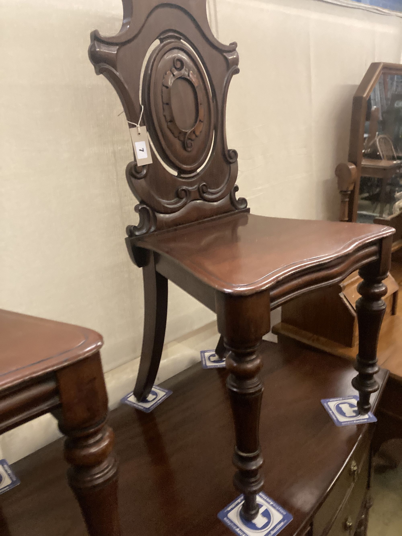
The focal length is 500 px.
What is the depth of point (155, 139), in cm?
96.3
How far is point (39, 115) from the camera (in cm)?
94.5
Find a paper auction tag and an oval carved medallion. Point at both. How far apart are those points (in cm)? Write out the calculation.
Paper auction tag: at (141, 146), depth ≈ 92.8 cm
Oval carved medallion: at (179, 105), depth ≈ 98.0 cm
Offset in the image plane ≈ 11.4 cm
Depth offset = 98.0 - 92.8 = 5.2 cm
Straight-line distance = √(offset in the image plane² + depth offset²) = √(11.4² + 5.2²) = 12.5 cm
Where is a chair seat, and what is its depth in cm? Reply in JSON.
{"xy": [258, 248], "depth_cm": 85.1}
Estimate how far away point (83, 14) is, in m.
0.967
